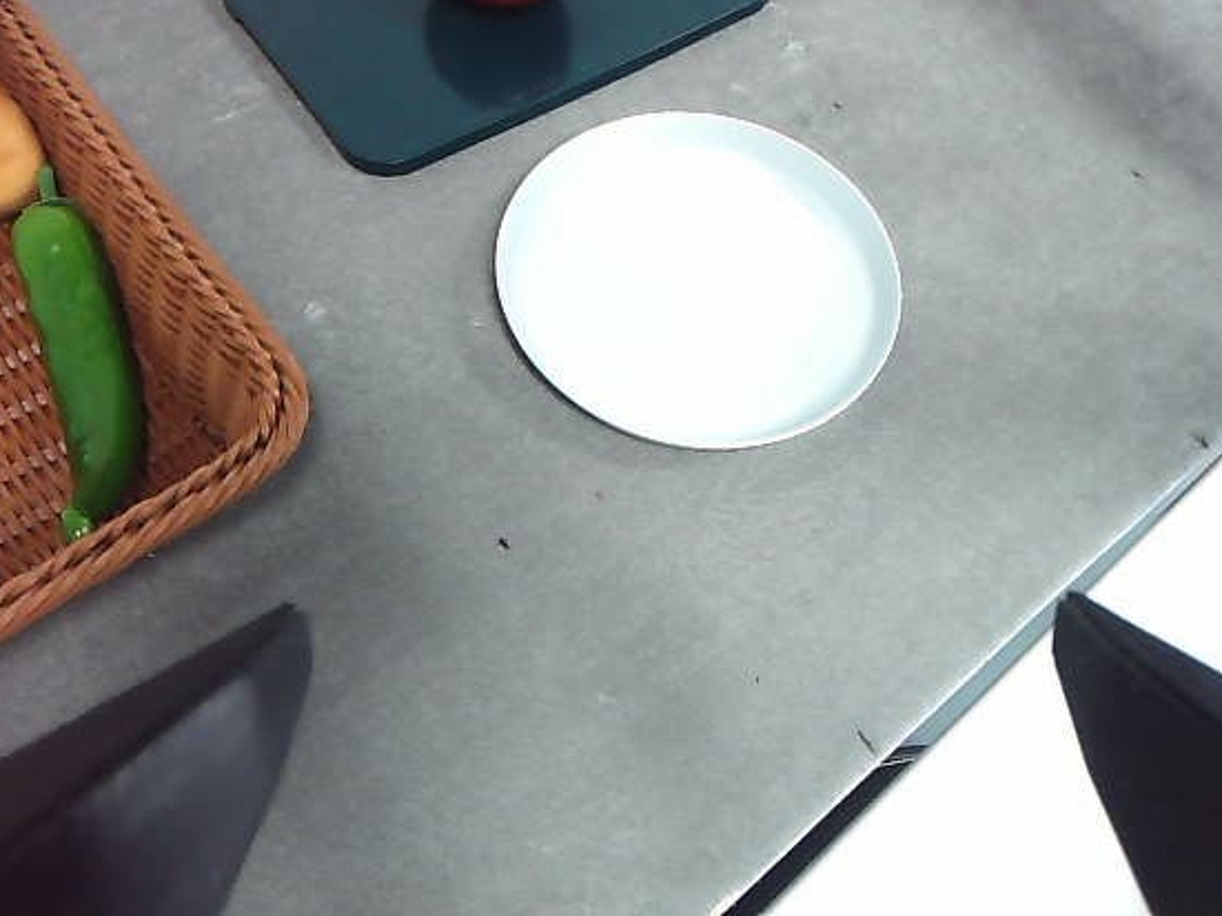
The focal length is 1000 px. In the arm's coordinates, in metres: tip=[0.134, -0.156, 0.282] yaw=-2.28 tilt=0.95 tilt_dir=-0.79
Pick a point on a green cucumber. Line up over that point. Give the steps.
Green cucumber: pixel (85, 353)
Spot straight below the gripper: (606, 903)
Error right in the image ≈ -0.202 m
Error up in the image ≈ 0.177 m
Image right, in the arm's axes = (cos(yaw), sin(yaw)) = (cos(-2.28), sin(-2.28)) = (-0.651, -0.759)
Image up, in the arm's axes = (-sin(yaw), cos(yaw)) = (0.759, -0.651)
Move = error right × image right + error up × image up = -0.202 × (-0.651, -0.759) + 0.177 × (0.759, -0.651) = (0.266, 0.038) m
New position = tip + move = (0.134, -0.156) + (0.266, 0.038) = (0.400, -0.118) m
Length of the move = √(0.266² + 0.038²) = 0.269 m
Lined up before the move (within 0.02 m)? 0.269 ≥ 0.02, so no
